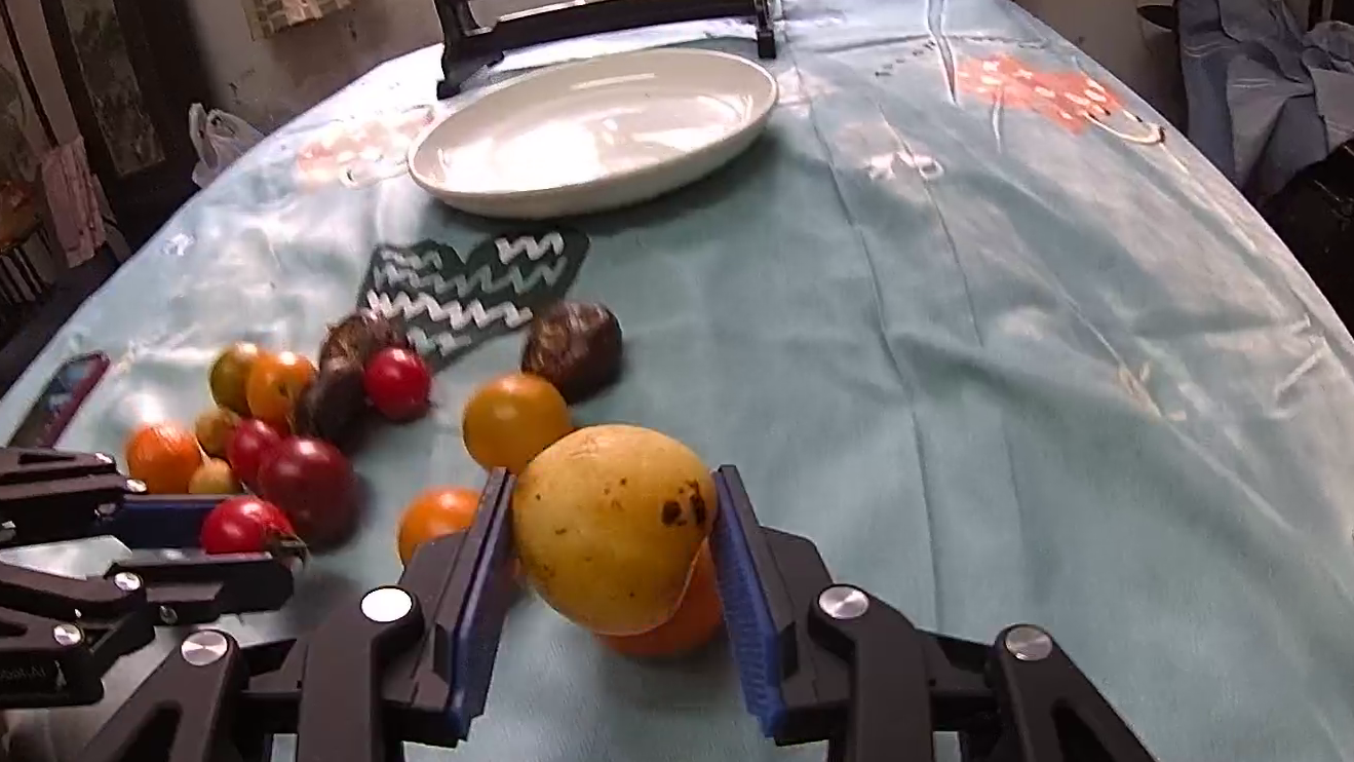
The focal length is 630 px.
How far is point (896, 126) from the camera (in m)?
0.350
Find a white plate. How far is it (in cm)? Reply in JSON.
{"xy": [616, 129], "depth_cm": 44.5}
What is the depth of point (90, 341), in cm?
40.0
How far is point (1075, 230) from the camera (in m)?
0.243
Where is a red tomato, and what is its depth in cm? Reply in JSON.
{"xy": [394, 380], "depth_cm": 25.2}
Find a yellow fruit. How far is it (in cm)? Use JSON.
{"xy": [611, 509], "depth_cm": 10.0}
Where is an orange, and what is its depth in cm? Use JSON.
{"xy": [696, 621], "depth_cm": 14.6}
